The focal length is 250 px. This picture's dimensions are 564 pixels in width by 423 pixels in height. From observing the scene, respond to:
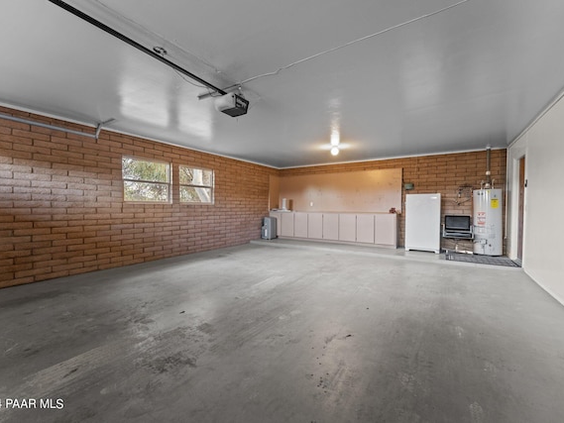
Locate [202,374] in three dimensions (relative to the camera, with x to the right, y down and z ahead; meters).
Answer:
(-0.60, 1.24, 1.90)

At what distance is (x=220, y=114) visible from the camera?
13.8 ft

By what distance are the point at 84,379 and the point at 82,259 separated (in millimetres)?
3752

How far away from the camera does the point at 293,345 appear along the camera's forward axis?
2.32 meters

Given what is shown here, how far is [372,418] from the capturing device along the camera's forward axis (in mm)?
1502

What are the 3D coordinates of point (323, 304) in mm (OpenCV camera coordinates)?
(542, 1216, 3287)

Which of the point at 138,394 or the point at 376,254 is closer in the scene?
the point at 138,394

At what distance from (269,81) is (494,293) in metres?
4.34

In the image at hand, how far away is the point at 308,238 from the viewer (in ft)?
29.3

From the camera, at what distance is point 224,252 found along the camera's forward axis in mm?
7030

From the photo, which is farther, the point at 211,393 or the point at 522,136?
the point at 522,136

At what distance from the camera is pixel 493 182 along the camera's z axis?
636 cm

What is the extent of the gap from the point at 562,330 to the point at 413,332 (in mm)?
1550

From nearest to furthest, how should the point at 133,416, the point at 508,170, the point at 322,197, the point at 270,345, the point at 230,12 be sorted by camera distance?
the point at 133,416 → the point at 230,12 → the point at 270,345 → the point at 508,170 → the point at 322,197

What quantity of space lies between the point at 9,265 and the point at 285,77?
200 inches

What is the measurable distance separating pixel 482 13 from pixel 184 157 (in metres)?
6.23

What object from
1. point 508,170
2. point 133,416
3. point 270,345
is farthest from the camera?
point 508,170

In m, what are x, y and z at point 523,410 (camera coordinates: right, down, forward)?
(1.51, 1.24, 1.57)

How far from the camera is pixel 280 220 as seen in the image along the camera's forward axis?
943cm

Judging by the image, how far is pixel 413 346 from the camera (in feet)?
7.54

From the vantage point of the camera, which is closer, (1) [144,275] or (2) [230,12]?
(2) [230,12]

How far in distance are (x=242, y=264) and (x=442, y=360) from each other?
415 centimetres

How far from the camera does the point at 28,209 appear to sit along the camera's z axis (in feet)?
13.5
